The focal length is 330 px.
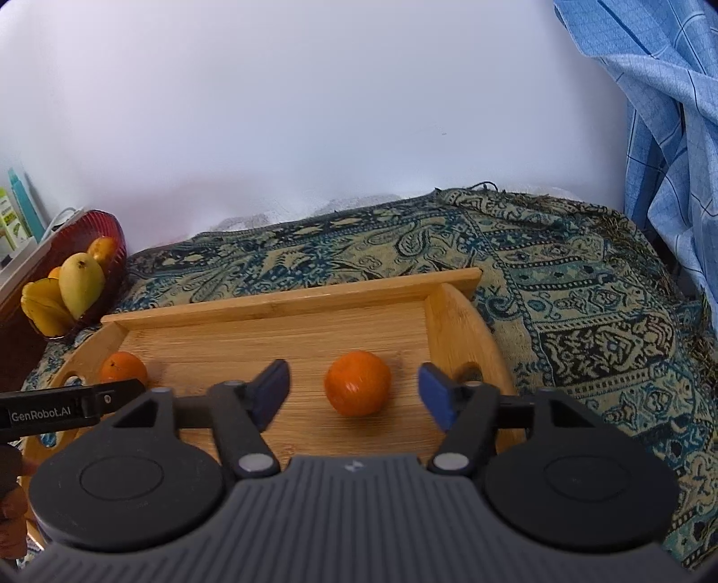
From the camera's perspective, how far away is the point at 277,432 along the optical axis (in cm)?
18.0

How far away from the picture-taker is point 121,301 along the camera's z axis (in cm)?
37.5

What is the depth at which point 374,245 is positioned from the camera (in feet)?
1.101

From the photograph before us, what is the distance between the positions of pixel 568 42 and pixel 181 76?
22.03 inches

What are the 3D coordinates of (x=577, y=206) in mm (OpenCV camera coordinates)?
(253, -91, 313)

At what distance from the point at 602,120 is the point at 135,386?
24.36 inches

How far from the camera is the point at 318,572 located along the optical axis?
0.032 metres

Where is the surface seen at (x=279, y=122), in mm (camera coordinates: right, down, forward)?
(-108, -231, 426)

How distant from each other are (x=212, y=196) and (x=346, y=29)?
0.335m

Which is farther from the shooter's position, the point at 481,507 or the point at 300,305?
the point at 300,305

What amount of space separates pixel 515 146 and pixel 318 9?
331mm

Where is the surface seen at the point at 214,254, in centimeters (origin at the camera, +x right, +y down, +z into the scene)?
(-18.5, -4.1, 41.1)

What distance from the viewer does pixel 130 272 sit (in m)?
0.432

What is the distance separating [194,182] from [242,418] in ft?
1.706

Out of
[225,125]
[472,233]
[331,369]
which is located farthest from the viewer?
[225,125]

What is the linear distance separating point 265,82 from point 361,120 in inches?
5.74

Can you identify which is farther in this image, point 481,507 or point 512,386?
point 512,386

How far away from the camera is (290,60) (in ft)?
1.202

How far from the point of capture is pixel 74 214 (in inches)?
19.60

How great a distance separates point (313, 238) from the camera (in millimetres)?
381

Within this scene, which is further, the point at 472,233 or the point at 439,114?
the point at 439,114

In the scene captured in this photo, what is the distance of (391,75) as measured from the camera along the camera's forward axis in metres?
0.372

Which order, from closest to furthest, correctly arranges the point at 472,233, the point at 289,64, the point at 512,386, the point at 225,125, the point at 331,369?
the point at 512,386, the point at 331,369, the point at 472,233, the point at 289,64, the point at 225,125
